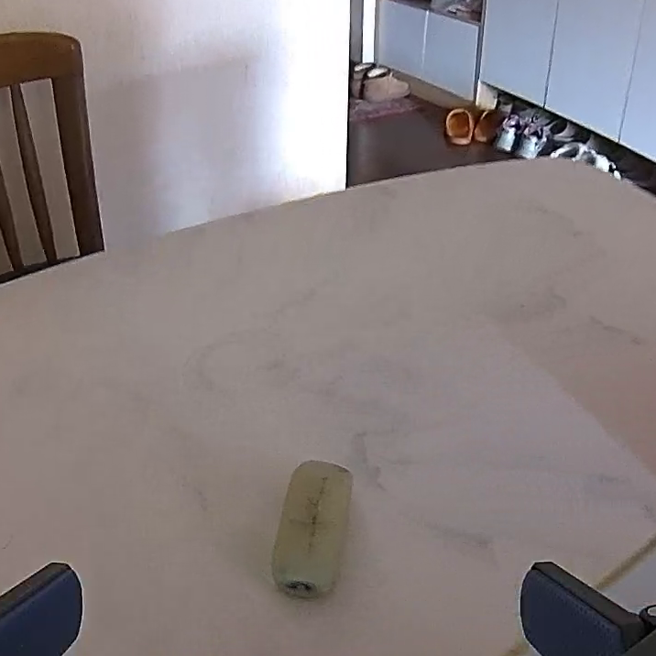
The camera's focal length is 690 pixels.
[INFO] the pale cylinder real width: 2.4cm
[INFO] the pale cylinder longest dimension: 5.0cm
